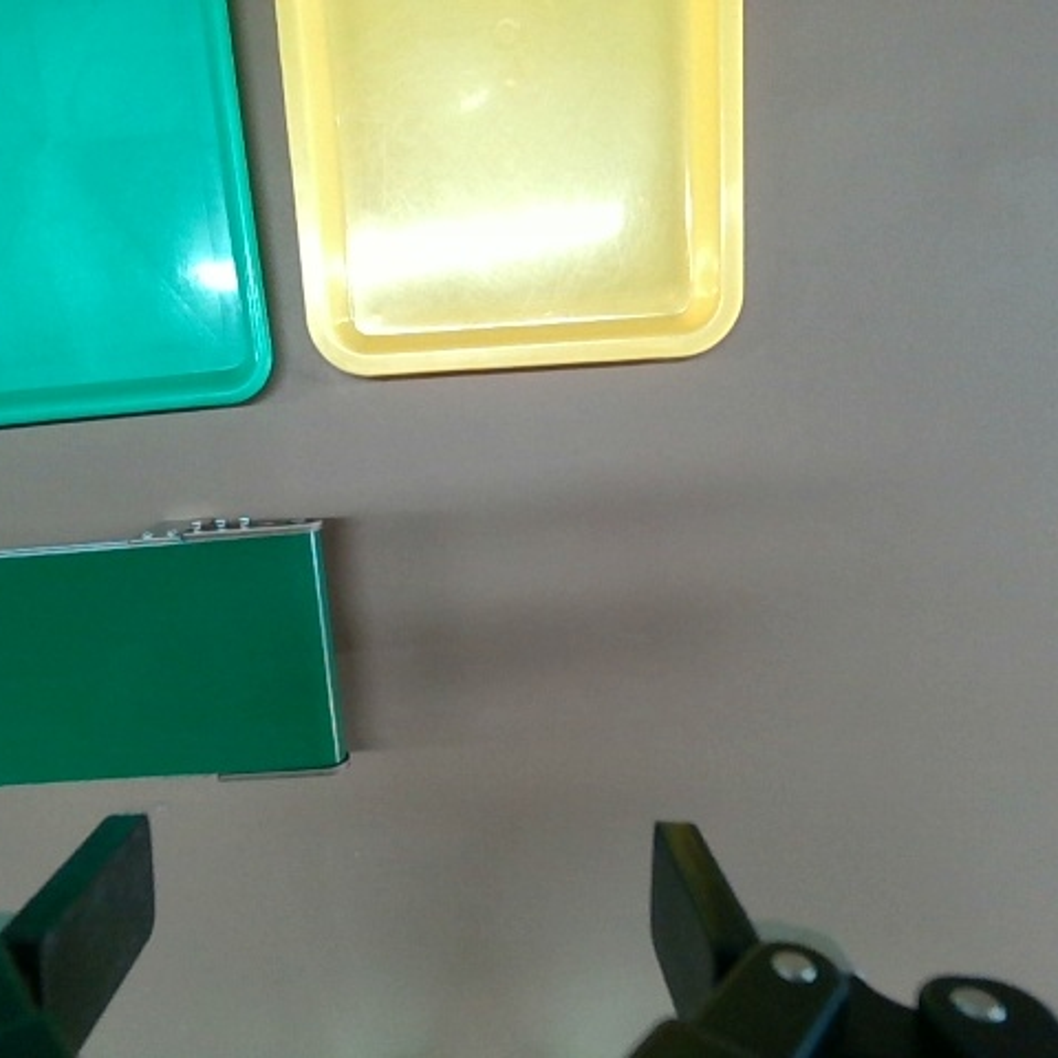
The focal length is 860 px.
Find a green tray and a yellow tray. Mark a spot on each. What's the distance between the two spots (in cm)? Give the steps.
Green tray: pixel (36, 159), depth ≈ 53.1 cm
Yellow tray: pixel (521, 181), depth ≈ 52.8 cm
Difference across the image ≈ 30.5 cm
Depth difference = 53.1 - 52.8 = 0.3 cm
Total distance = √(difference across the image² + depth difference²) = √(30.5² + 0.3²) = 30.5 cm
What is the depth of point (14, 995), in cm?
10.3
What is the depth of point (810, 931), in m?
0.626
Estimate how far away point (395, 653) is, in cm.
59.0
